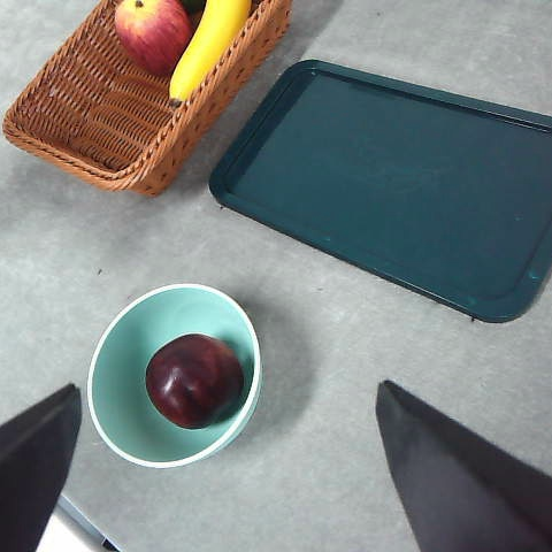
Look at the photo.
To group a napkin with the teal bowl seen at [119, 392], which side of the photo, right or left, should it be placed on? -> left
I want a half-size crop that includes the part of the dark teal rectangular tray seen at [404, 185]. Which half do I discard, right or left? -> left
